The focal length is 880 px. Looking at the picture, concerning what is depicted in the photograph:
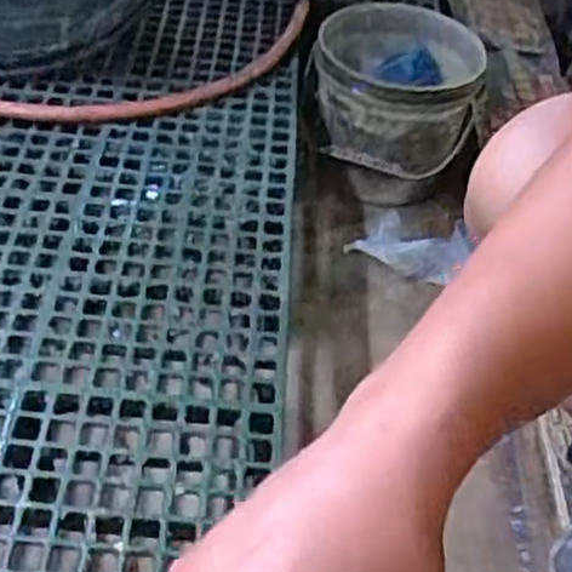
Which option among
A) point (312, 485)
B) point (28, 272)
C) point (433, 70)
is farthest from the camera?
point (433, 70)

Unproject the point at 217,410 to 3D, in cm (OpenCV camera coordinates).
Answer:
(-5.4, 9.7, 70.2)

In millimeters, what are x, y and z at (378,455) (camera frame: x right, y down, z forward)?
(31, 56, 300)

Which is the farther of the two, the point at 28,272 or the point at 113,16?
the point at 113,16

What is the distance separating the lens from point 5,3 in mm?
1033

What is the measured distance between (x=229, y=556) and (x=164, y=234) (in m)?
0.562

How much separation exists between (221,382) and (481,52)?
0.623 meters

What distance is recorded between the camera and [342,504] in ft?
0.958

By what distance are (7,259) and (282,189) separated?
0.282m

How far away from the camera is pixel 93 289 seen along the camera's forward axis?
779 millimetres

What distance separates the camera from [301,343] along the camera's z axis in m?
0.961

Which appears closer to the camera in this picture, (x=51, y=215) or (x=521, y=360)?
(x=521, y=360)

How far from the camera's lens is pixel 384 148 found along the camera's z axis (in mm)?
1036

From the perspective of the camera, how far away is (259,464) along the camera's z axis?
668mm

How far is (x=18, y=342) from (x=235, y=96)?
41.4 centimetres

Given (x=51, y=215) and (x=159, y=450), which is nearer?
(x=159, y=450)

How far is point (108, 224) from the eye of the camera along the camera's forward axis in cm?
83.7

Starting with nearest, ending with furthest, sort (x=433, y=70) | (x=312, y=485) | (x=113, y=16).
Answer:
(x=312, y=485)
(x=113, y=16)
(x=433, y=70)

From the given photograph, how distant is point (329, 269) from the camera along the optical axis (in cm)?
111.0

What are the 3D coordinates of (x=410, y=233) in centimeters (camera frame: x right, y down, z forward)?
(15.2, -6.6, 108.3)

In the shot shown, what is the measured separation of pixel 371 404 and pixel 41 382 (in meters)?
0.445

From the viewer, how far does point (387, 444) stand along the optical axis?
30.1 cm

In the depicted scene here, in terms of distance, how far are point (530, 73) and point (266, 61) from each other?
0.402 metres
